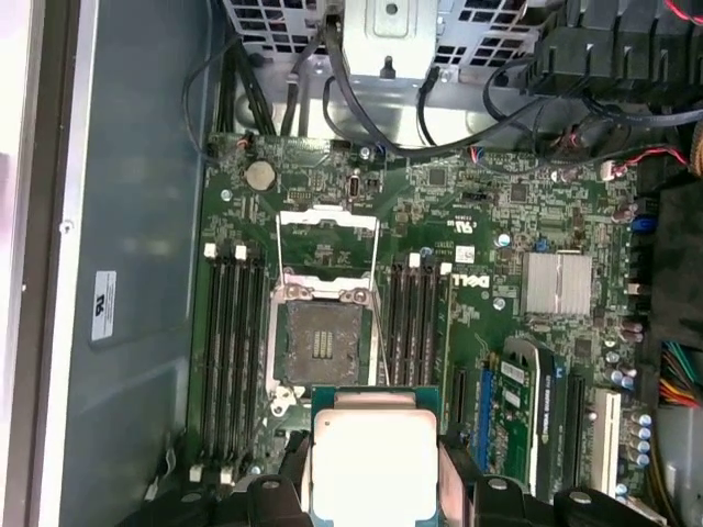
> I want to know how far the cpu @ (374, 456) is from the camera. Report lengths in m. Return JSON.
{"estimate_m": 0.147}
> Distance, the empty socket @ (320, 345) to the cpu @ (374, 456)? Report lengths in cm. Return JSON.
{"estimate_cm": 15.6}
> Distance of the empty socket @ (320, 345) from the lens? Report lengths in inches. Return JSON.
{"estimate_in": 11.8}
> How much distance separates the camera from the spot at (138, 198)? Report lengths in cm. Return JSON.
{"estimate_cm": 21.3}
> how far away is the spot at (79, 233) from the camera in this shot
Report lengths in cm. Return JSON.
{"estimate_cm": 15.3}
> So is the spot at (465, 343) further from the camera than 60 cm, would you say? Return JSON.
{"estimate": false}
